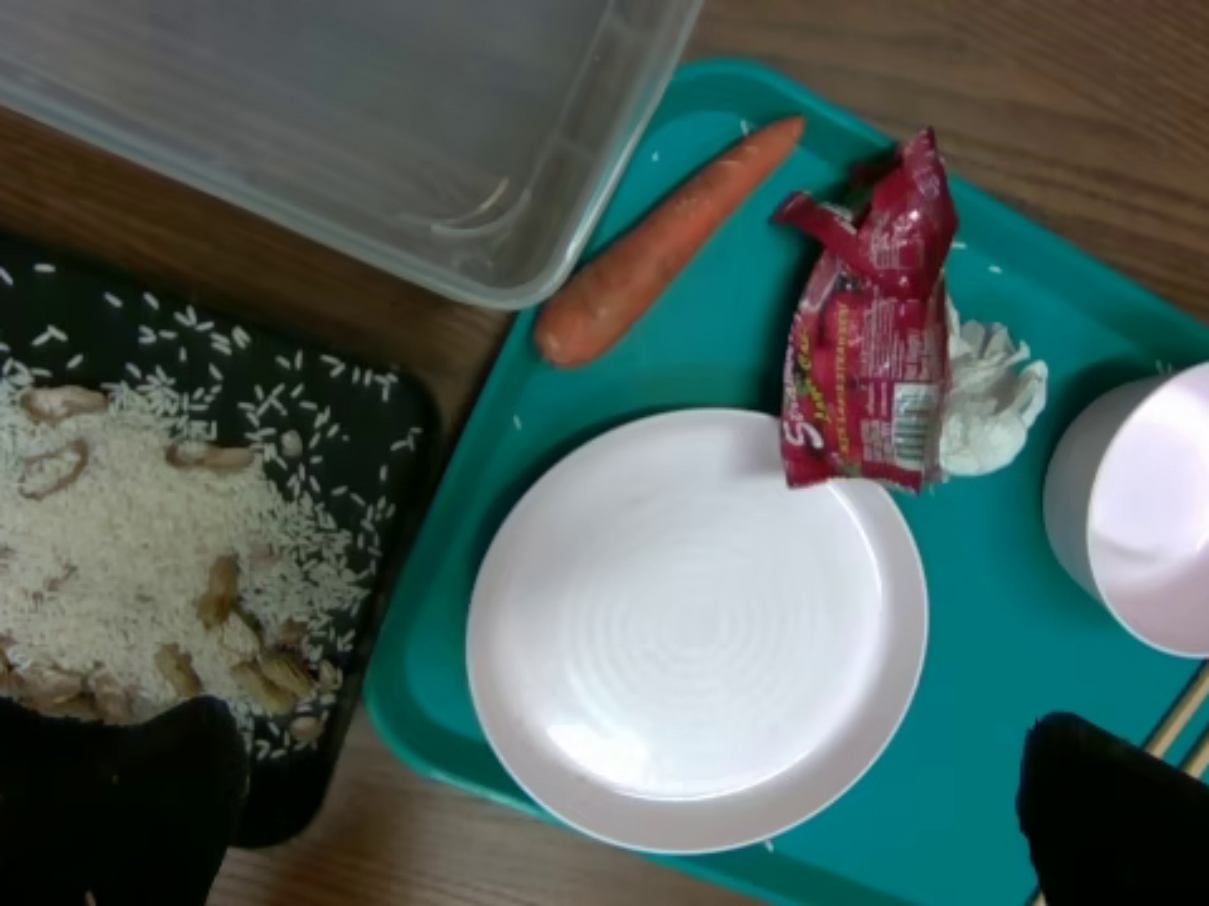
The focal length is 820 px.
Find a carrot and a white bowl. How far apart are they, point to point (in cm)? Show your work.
Carrot: pixel (613, 290), depth: about 29.2 cm
White bowl: pixel (1205, 464), depth: about 36.3 cm
Gap across the image: about 27.0 cm
Depth gap = 36.3 - 29.2 = 7.1 cm
Total distance = sqrt(gap across the image^2 + depth gap^2) = sqrt(27.0^2 + 7.1^2) = 27.9 cm
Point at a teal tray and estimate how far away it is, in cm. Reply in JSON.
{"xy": [915, 841], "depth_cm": 38.0}
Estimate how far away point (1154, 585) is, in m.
0.36
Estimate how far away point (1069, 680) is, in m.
0.38
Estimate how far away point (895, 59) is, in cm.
32.4
